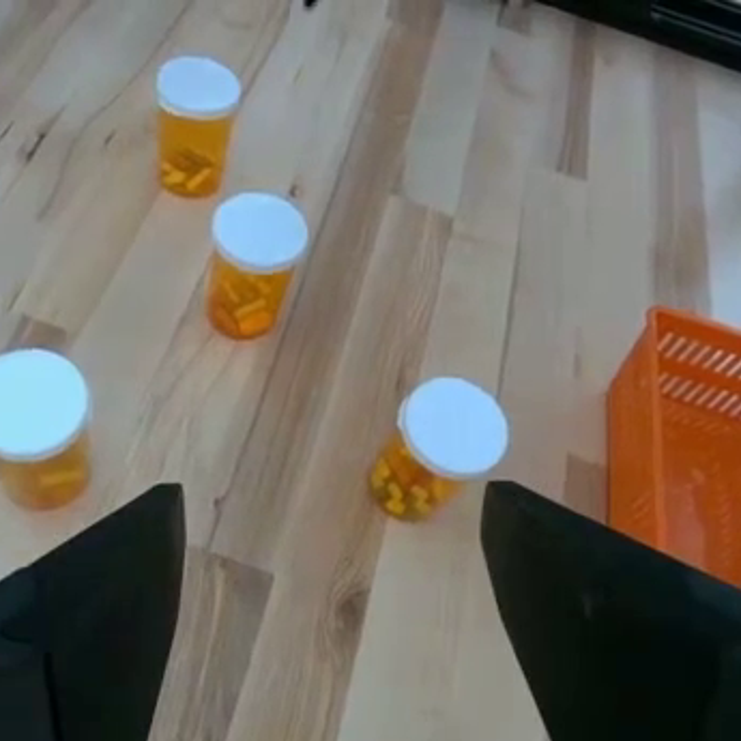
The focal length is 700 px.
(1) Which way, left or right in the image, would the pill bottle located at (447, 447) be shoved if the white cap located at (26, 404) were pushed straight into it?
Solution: right
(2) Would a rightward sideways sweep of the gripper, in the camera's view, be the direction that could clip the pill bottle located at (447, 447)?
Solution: yes
